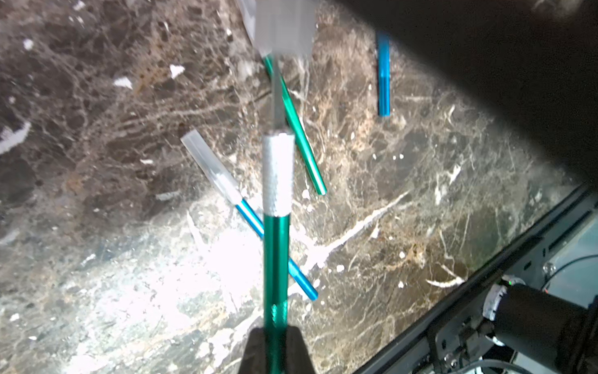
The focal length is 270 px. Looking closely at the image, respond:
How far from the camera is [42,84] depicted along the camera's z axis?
0.122 m

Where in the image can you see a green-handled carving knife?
(276,266)

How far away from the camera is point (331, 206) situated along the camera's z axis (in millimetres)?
213

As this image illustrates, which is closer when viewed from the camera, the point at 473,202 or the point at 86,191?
the point at 86,191

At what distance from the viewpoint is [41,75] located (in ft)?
0.396

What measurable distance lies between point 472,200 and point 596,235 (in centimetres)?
29.6

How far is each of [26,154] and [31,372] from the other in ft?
0.352

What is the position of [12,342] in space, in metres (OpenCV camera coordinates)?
(-0.146, 0.075, 0.127)

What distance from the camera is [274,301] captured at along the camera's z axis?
81mm

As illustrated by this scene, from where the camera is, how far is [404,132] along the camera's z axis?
239mm

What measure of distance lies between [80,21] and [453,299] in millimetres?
366

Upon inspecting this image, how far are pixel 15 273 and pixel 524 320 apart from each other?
0.399m

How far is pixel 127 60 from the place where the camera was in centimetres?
13.7

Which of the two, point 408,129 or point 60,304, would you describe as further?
point 408,129

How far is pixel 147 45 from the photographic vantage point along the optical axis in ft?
0.463

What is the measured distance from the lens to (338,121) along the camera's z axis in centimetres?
20.6

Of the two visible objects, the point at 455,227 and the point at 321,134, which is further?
the point at 455,227

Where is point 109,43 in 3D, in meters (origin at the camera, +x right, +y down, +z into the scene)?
(-0.098, -0.069, 0.133)
